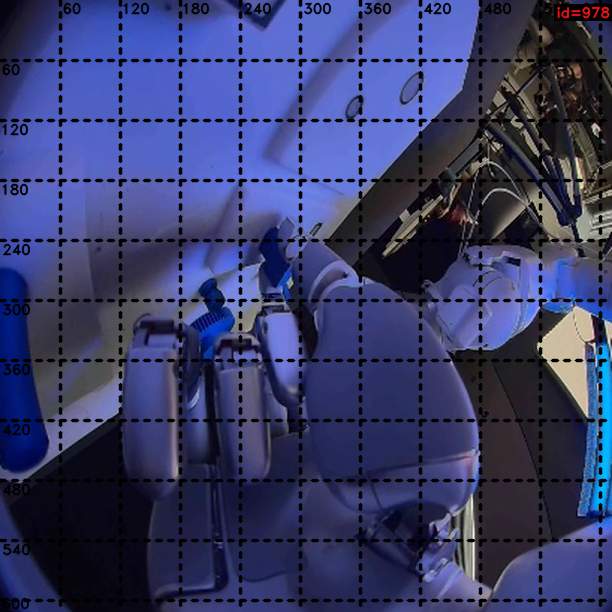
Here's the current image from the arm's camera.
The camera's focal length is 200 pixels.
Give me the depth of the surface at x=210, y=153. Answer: 6.6 cm.
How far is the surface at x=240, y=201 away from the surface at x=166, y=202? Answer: 3.6 cm.
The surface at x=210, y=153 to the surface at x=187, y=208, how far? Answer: 2.2 cm.
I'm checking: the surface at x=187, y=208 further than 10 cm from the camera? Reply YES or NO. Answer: NO.
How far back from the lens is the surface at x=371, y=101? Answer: 8.4 cm.
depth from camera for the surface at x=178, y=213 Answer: 7.3 cm.
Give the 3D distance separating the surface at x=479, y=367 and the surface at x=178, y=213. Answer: 300.8 cm.
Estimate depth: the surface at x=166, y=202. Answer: 6.5 cm.
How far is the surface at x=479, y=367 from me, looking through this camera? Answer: 194.0 cm.
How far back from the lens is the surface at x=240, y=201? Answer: 9.2 cm.
